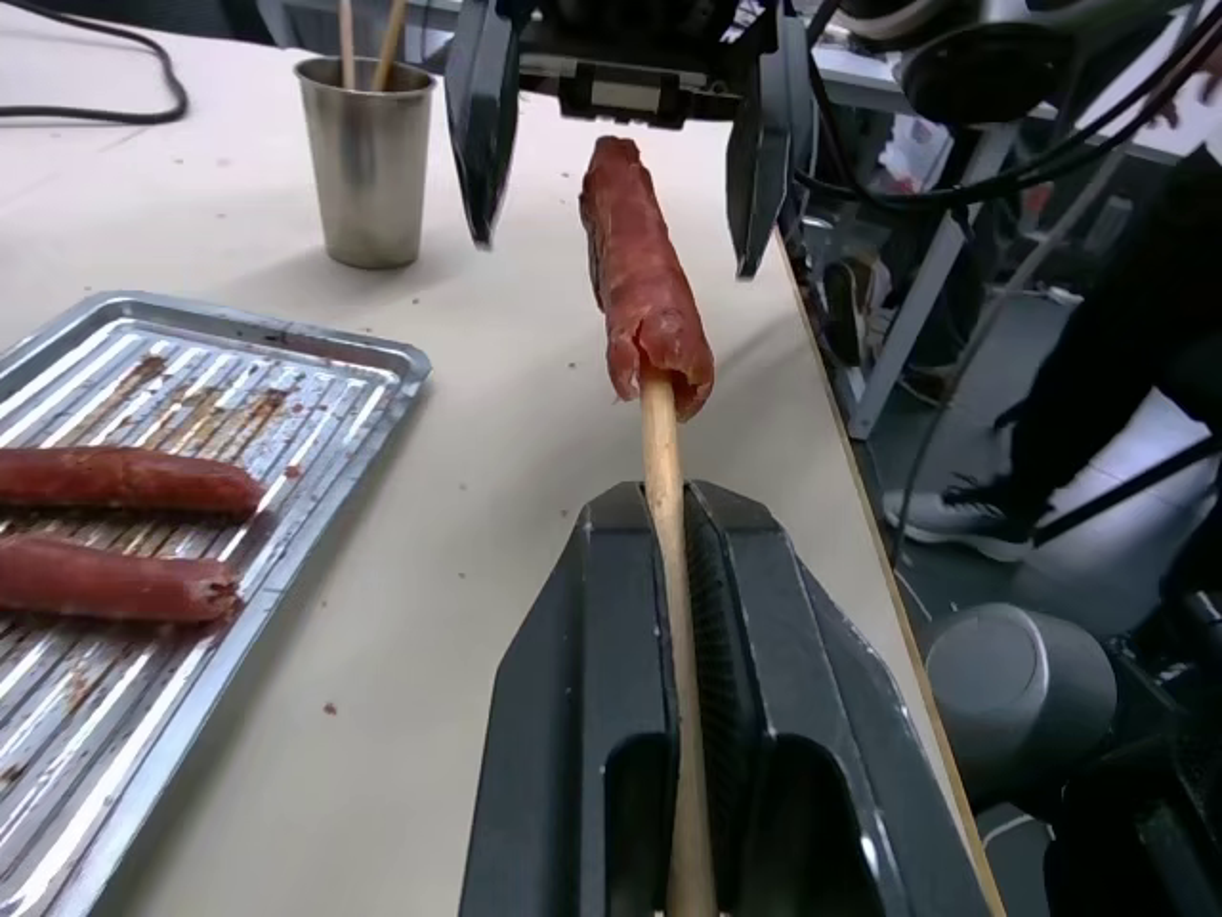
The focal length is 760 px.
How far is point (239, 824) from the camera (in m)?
0.160
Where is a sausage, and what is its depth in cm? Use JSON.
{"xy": [642, 291], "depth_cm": 12.6}
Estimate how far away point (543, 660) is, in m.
0.067
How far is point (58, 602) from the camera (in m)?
0.189
